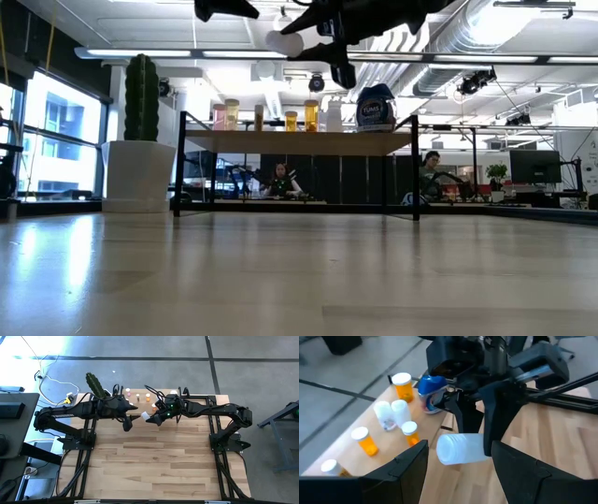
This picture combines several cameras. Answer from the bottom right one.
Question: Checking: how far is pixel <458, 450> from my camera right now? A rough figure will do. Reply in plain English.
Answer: 17 centimetres.

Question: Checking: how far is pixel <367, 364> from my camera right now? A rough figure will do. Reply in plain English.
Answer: 262 centimetres.

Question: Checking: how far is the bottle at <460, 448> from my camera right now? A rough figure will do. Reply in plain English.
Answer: 17 centimetres.

